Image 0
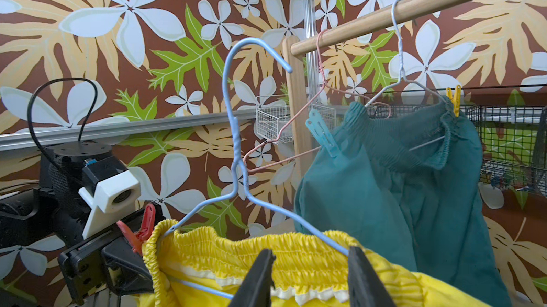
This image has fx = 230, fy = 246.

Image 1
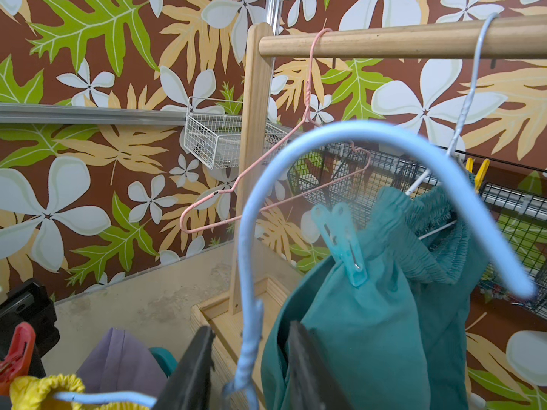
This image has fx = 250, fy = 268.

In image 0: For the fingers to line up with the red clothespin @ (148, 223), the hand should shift eighteen centimetres left.
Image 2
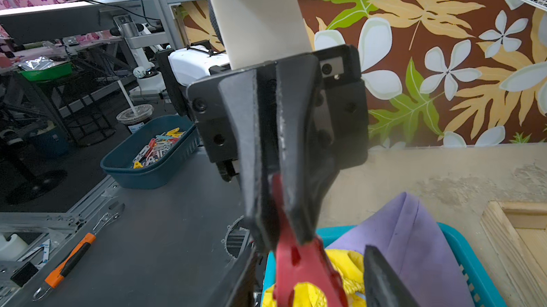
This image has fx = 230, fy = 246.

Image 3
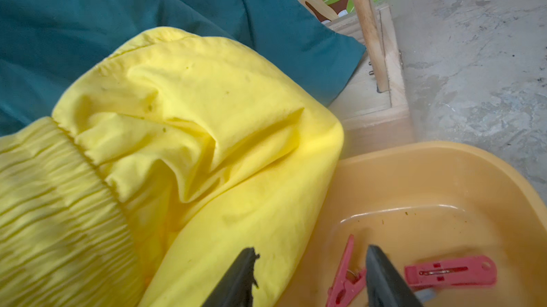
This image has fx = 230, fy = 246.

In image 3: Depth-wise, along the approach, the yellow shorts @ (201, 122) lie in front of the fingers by six centimetres.
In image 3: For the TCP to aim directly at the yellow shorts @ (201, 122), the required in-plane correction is six centimetres left and three centimetres up.
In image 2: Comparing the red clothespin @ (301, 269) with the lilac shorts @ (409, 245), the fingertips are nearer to the red clothespin.
